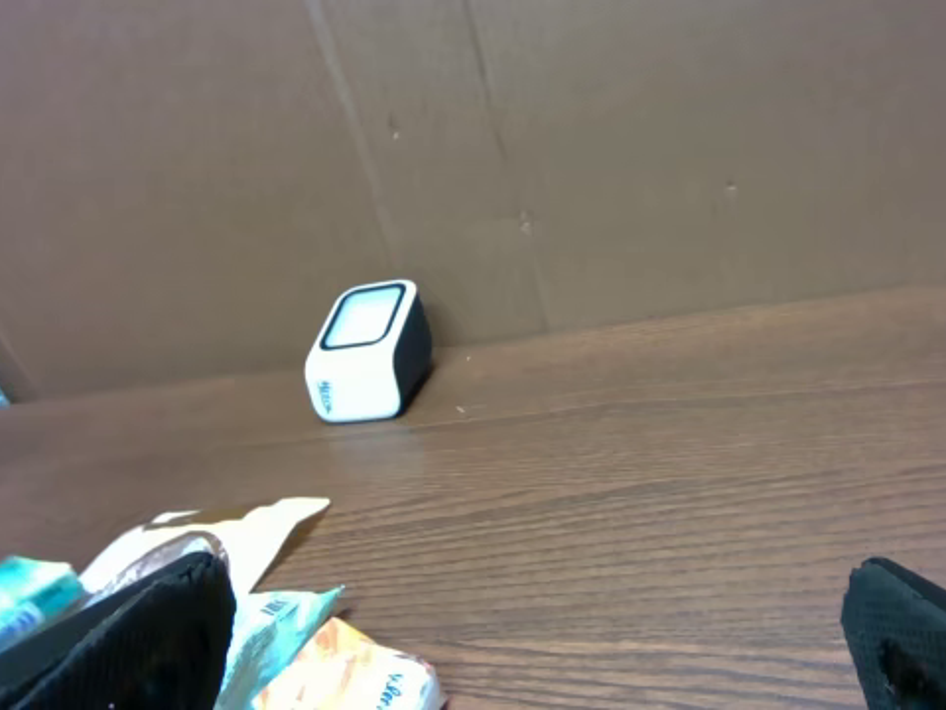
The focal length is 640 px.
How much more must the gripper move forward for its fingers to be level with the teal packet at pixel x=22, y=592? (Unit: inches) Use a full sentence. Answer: In the pointing direction, the distance still to close between the jaws and the teal packet at pixel x=22, y=592 is 7.9 inches.
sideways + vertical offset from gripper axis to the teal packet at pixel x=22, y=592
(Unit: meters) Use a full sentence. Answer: The in-plane displacement from the gripper axis to the teal packet at pixel x=22, y=592 amounts to 0.302 meters to the left and 0.206 meters down.
